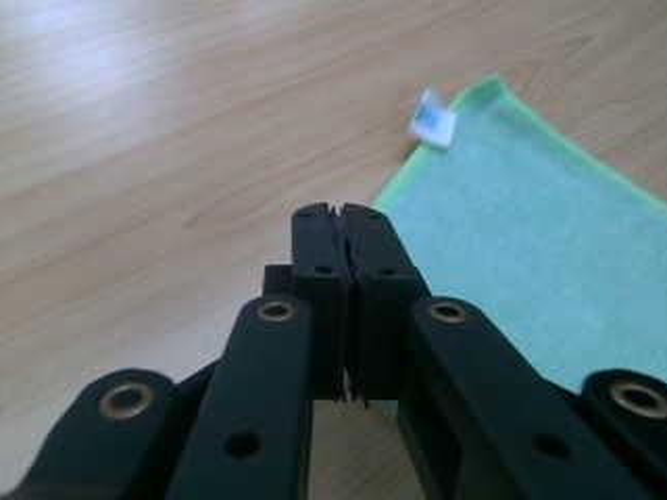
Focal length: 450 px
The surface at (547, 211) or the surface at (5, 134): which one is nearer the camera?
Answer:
surface at (5, 134)
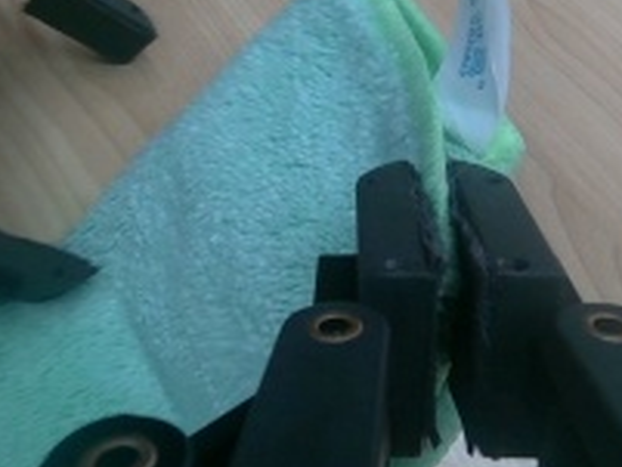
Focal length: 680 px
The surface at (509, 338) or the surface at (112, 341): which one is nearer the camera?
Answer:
surface at (509, 338)
